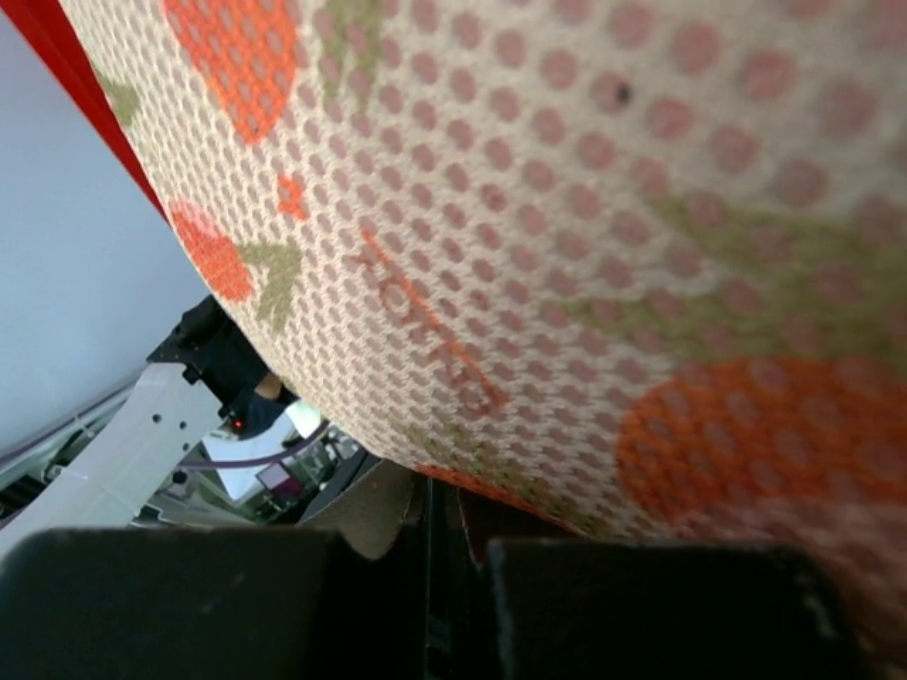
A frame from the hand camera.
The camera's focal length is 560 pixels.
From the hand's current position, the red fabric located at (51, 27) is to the left.
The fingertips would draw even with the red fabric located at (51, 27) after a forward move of 28.1cm.
